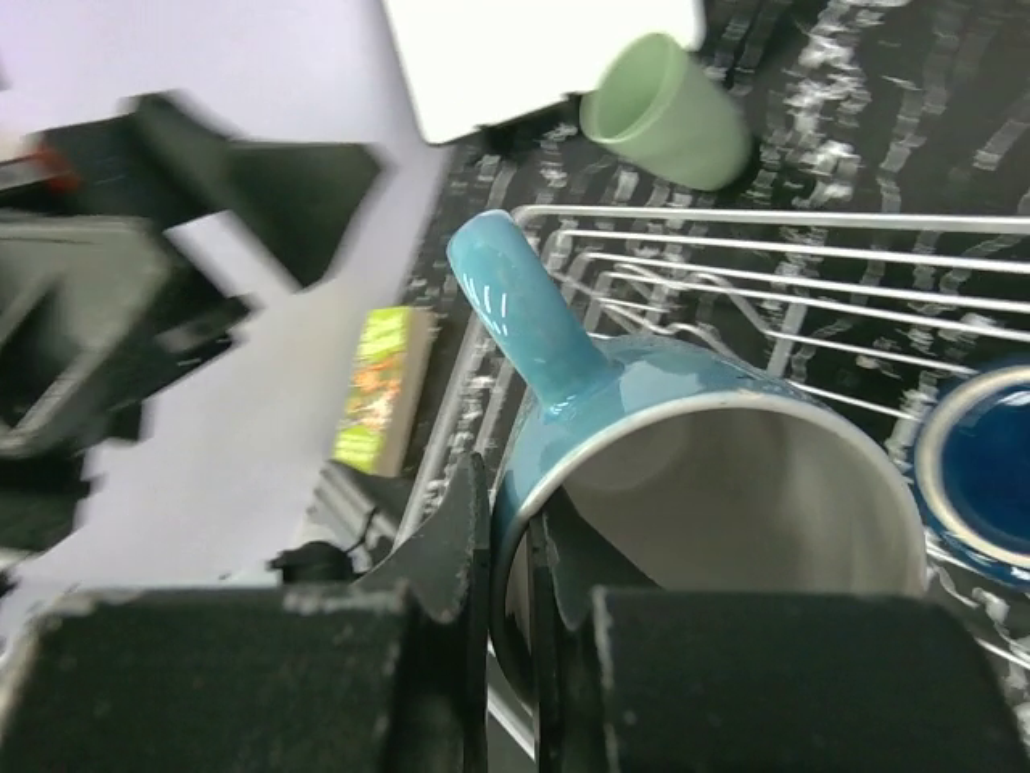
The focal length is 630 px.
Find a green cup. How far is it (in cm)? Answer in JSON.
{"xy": [667, 128], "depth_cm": 40.2}
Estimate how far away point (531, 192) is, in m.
0.656
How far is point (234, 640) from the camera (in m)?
0.032
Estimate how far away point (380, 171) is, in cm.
21.9
